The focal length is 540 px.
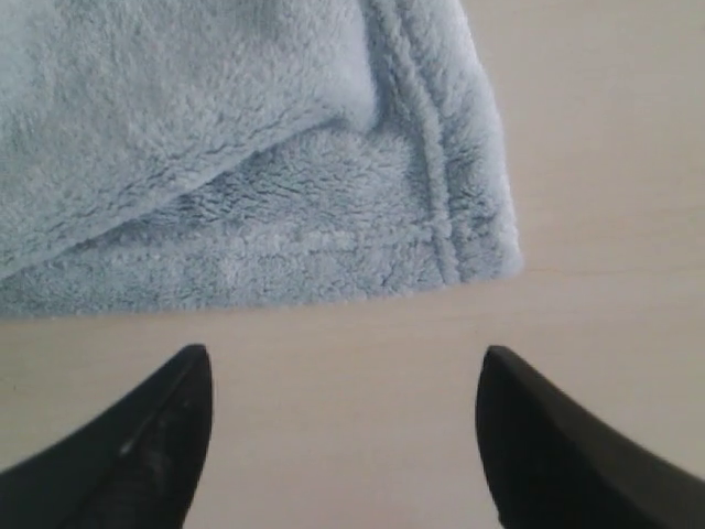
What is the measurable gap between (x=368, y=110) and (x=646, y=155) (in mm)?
80

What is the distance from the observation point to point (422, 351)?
0.567 ft

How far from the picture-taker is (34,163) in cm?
15.4

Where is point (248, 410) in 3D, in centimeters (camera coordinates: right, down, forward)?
(-3.4, 5.5, 18.0)

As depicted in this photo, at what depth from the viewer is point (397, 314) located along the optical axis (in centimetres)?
17.0

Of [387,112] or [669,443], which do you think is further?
[669,443]

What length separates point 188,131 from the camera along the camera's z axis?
148 mm

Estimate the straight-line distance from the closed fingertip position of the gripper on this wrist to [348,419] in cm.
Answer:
6.5

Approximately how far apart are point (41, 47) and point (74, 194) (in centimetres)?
4.1

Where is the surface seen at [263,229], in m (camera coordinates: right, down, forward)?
(-0.026, -0.004, 0.164)

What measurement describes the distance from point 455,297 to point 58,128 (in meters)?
0.125

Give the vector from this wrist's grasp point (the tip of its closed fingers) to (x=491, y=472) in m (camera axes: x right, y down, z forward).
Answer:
(0.029, 0.014, -0.010)

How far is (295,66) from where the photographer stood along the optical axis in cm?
14.3

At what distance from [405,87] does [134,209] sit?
0.084m

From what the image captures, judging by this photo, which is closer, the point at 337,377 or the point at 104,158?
the point at 104,158

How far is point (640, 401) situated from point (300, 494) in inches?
4.57

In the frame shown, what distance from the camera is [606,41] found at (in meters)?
0.149

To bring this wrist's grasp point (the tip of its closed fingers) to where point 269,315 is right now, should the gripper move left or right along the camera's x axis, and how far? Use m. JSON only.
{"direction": "left", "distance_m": 0.025}

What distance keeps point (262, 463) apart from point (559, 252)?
0.389 feet

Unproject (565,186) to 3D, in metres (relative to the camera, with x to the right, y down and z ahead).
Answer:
(0.063, -0.017, 0.159)

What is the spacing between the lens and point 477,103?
0.153 m

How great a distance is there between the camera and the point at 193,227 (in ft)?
0.534

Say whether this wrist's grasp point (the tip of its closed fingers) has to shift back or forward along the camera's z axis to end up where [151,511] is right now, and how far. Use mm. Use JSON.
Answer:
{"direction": "back", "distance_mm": 35}

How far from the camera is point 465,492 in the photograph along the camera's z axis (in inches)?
7.29
